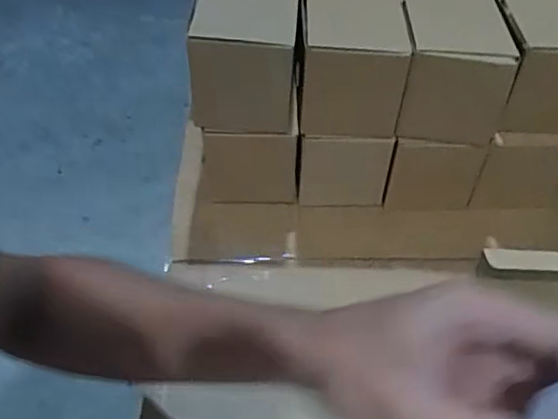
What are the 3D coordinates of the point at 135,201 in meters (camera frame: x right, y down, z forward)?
(-0.416, -0.025, 1.711)

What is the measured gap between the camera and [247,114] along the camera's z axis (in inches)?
20.81

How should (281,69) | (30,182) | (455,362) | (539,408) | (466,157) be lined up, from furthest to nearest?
(30,182) > (466,157) > (281,69) > (455,362) > (539,408)

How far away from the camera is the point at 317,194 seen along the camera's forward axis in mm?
610

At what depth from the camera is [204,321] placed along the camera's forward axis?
31.9 cm

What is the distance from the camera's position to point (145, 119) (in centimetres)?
186.9

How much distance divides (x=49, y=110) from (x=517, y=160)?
1.694 meters

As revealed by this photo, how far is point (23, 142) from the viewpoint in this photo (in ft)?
6.149

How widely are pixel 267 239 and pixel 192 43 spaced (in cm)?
24.7

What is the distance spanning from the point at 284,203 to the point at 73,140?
4.641 feet

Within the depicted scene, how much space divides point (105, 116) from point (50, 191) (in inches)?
12.18

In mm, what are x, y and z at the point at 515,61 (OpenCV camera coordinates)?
(204, -128, 483)

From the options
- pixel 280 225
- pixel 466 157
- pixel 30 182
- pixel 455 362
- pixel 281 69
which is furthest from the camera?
pixel 30 182

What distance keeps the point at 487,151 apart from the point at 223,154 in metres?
0.265

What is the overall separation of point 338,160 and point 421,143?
8.3 cm

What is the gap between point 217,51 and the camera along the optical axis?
47.9 cm

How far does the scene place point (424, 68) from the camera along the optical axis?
0.496 metres

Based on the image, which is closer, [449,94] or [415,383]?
[415,383]

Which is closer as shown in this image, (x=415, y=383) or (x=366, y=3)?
(x=415, y=383)

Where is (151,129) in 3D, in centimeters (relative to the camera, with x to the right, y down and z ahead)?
(-39.7, -25.1, 183.4)

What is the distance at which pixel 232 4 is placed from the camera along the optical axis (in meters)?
0.640

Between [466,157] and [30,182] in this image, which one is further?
[30,182]

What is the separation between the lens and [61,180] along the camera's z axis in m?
1.792
